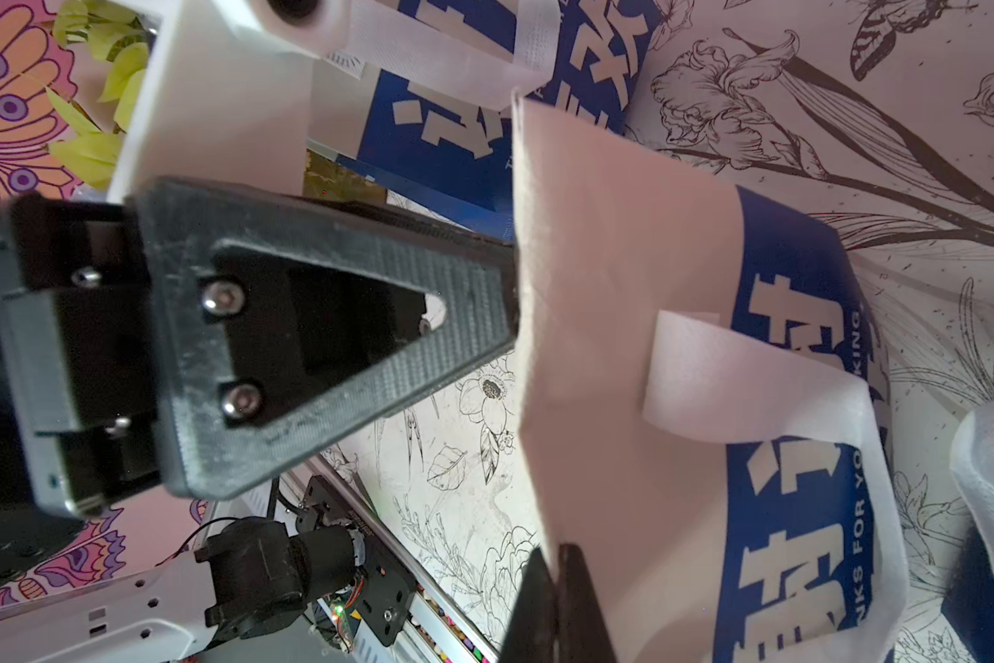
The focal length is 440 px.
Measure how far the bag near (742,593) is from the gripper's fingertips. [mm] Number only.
81

